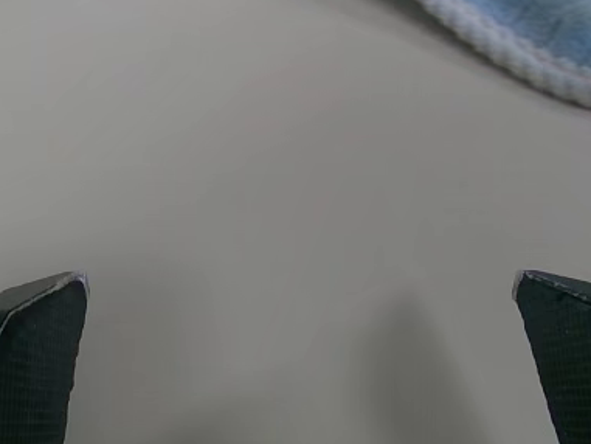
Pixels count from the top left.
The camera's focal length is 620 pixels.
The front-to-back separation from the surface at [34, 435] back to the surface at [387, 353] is 4.6 cm.
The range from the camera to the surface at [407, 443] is 10.8 cm.
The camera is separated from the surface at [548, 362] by 9.4 cm.
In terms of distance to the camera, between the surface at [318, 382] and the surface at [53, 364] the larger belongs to the surface at [318, 382].
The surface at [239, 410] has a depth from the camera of 11.1 cm.
